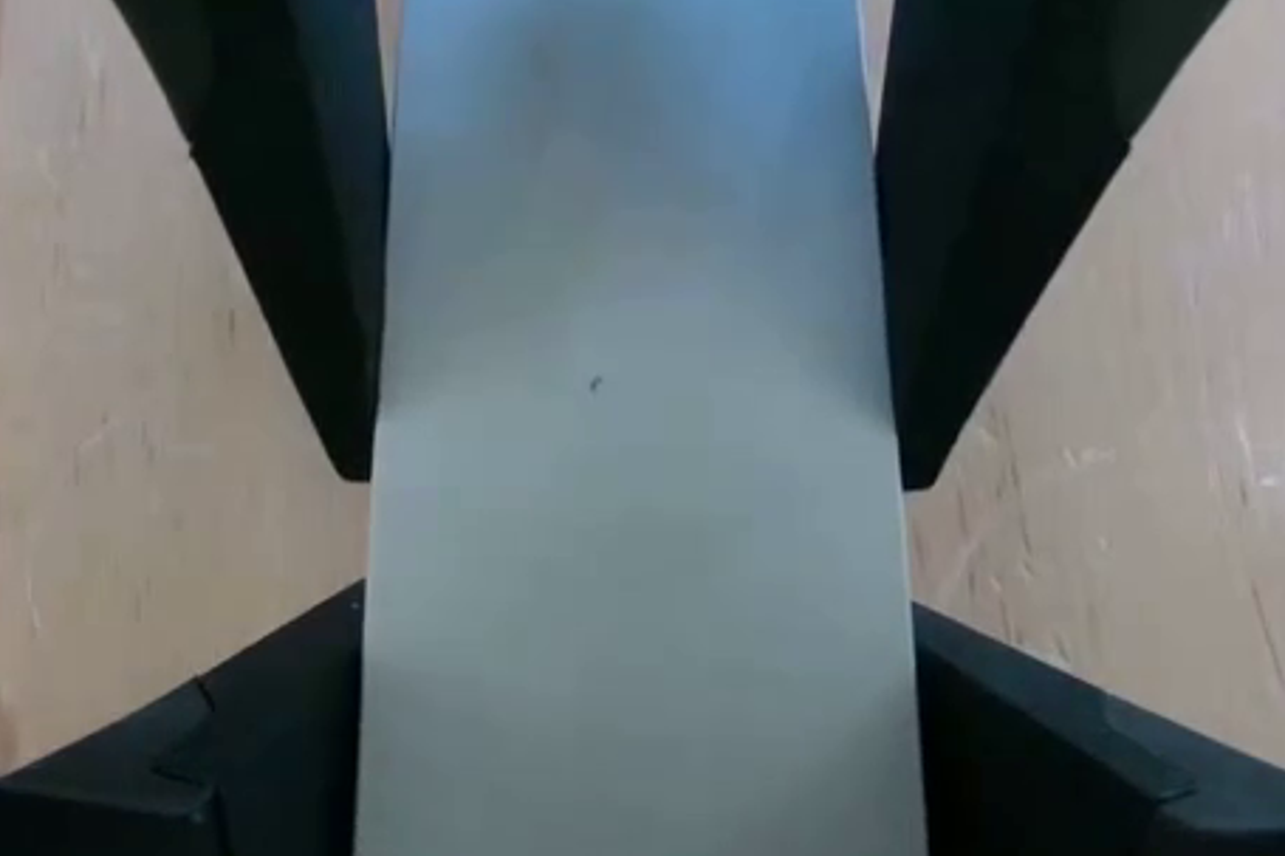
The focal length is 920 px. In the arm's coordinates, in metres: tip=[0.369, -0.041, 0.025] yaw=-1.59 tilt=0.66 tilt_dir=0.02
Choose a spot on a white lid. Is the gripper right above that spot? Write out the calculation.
White lid: pixel (642, 481)
Spot straight below the gripper: (620, 619)
Offset right in the image ≈ 0.001 m
Offset up in the image ≈ 0.009 m
Image right, in the arm's axes = (cos(yaw), sin(yaw)) = (cos(-1.59), sin(-1.59)) = (-0.019, -1.000)
Image up, in the arm's axes = (-sin(yaw), cos(yaw)) = (1.000, -0.019)
Move = offset right × image right + offset up × image up = 0.001 × (-0.019, -1.000) + 0.009 × (1.000, -0.019) = (0.009, -0.001) m
Target = tip + move = (0.369, -0.041) + (0.009, -0.001) = (0.378, -0.042) m
Length of the move = √(0.009² + (-0.001)²) = 0.009 m
Lined up (within 0.02 m)? 0.009 < 0.02, so yes
